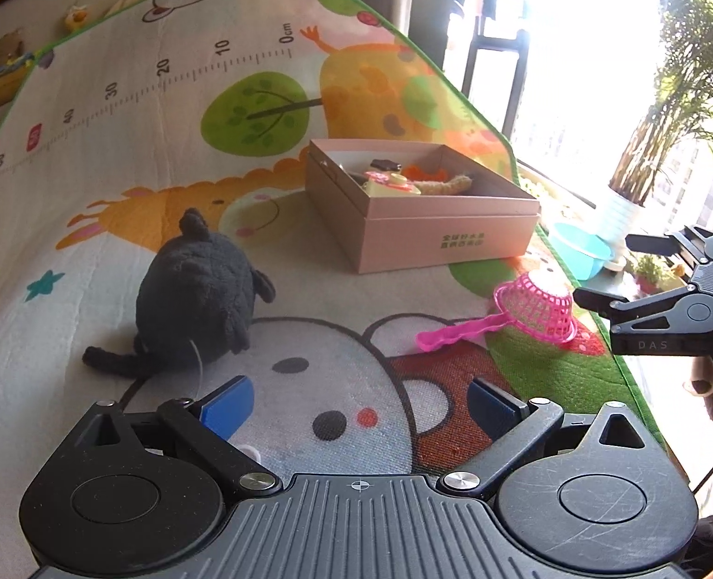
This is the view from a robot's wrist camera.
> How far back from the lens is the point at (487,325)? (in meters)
about 0.246m
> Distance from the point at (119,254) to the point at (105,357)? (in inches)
about 5.3in
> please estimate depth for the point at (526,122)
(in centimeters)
about 234.3cm
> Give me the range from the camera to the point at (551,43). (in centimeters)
about 183.0cm
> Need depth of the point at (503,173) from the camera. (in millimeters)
about 526mm
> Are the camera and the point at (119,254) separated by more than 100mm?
yes
